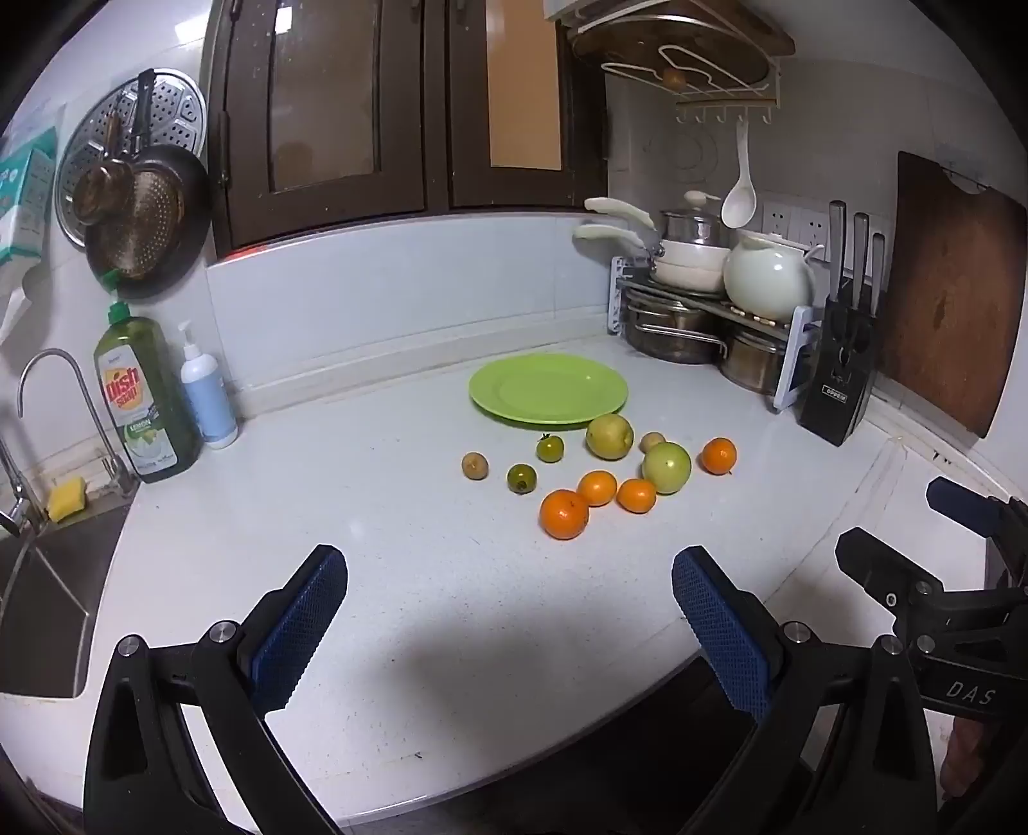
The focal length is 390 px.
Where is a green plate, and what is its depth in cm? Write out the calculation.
Position in the image: (551, 390)
Opposite edges: (469, 389), (627, 389)
Apparent size = 627 − 469 = 158 px
Physical size ≈ 22.3 cm
Distance = focal length × physical size ÷ apparent size = 390 × 22.3 ÷ 158 = 55.0 cm
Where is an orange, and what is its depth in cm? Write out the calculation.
Position in the image: (562, 511)
Opposite edges: (563, 489), (563, 539)
Apparent size = 539 − 489 = 50 px
Physical size ≈ 4.2 cm
Distance = focal length × physical size ÷ apparent size = 390 × 4.2 ÷ 50 = 32.8 cm
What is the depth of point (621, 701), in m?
0.202
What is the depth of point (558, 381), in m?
0.593
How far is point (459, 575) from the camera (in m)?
0.299
